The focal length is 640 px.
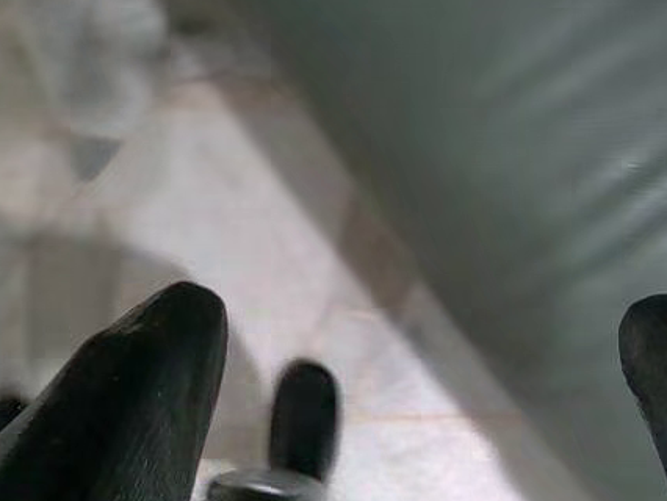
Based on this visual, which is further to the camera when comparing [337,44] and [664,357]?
[337,44]

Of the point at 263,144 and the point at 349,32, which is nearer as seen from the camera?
the point at 349,32

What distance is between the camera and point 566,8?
22.2 cm

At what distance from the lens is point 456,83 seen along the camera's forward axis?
23.3cm

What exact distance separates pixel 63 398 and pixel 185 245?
24.23 inches

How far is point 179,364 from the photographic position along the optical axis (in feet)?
0.266

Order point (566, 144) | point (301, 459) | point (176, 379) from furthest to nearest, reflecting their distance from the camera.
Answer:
point (301, 459) > point (566, 144) > point (176, 379)

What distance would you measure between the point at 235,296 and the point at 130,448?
60.6cm

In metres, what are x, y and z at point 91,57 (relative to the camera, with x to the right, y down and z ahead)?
(-0.247, -0.198, 0.679)

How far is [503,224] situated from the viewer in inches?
9.55

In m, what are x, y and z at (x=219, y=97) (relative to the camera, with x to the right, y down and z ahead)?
(-0.115, -0.157, 0.674)

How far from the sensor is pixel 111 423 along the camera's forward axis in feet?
0.215

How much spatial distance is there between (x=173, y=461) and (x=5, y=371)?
26.53 inches

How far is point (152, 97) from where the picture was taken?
67.6 centimetres

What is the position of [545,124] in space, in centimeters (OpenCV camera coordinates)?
(7.7, -4.5, 22.7)

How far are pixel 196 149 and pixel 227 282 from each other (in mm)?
141

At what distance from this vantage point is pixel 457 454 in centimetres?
64.9

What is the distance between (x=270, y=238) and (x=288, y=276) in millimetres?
43

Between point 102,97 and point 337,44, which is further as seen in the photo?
point 102,97

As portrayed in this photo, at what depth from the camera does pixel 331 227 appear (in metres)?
0.666

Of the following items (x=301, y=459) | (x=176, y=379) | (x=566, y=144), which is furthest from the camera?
(x=301, y=459)

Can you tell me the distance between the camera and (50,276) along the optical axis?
673mm

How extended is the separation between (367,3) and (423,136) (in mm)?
53
